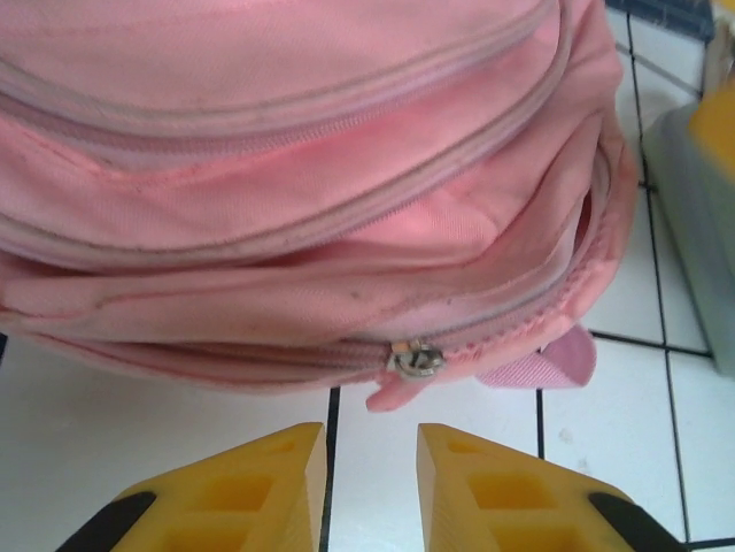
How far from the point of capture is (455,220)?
0.153 metres

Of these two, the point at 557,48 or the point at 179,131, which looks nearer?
the point at 179,131

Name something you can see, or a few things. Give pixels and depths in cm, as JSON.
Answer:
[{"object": "student bag", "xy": [299, 173], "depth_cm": 12.2}]

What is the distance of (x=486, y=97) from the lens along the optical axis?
6.38 inches

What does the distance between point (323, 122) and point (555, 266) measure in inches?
3.08

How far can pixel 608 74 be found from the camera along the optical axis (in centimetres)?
19.7

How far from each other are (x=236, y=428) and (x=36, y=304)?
0.246 feet

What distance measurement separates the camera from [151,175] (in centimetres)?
10.7

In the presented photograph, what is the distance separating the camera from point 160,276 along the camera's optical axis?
0.094 m

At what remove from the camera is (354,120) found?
0.127 m

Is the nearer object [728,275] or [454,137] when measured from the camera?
[454,137]

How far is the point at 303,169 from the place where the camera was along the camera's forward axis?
0.402 feet

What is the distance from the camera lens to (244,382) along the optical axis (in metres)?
0.102

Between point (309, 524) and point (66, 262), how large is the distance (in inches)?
2.84

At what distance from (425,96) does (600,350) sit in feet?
0.529

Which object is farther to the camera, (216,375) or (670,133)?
(670,133)

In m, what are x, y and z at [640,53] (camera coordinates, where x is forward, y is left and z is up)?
(0.314, -0.192, 0.157)

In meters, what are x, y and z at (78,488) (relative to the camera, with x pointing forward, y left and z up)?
(0.123, 0.078, -0.057)
